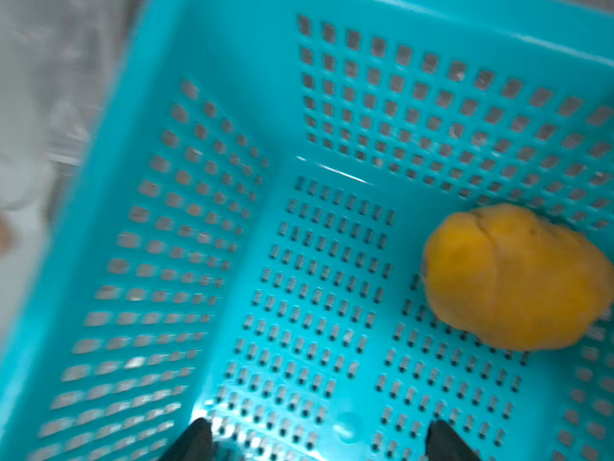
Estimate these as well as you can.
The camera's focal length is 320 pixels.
which nearer the spot at pixel (376, 428) or the spot at pixel (161, 139): the spot at pixel (161, 139)
more remote of the spot at pixel (549, 23) and the spot at pixel (180, 273): the spot at pixel (180, 273)
direct distance the spot at pixel (164, 334)–the spot at pixel (161, 139): 92 millimeters
the spot at pixel (253, 235) distance to camera: 207 millimeters
depth reading for the spot at pixel (164, 334): 168 millimeters
camera-to-spot at pixel (234, 71) distance: 150 millimeters
distance the spot at pixel (234, 71) to the spot at pixel (180, 273): 92 millimeters
